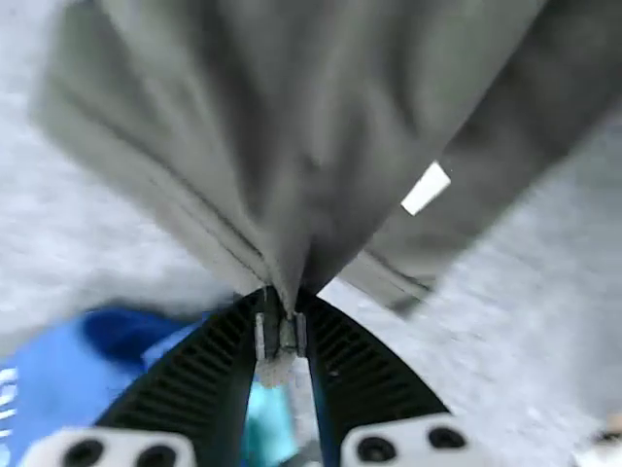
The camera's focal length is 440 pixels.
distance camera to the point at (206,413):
83 mm
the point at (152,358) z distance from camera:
174 mm
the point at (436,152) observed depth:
162 mm
